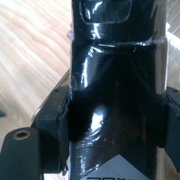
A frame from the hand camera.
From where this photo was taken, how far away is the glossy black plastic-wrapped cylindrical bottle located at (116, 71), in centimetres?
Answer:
7.2 centimetres
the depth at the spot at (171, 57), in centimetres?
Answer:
20.9 centimetres
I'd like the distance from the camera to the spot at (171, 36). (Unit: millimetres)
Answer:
209 millimetres
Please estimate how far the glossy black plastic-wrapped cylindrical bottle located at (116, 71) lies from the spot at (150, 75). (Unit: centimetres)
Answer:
1.3 centimetres
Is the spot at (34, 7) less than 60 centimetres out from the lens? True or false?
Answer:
true
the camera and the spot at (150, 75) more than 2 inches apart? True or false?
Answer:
true
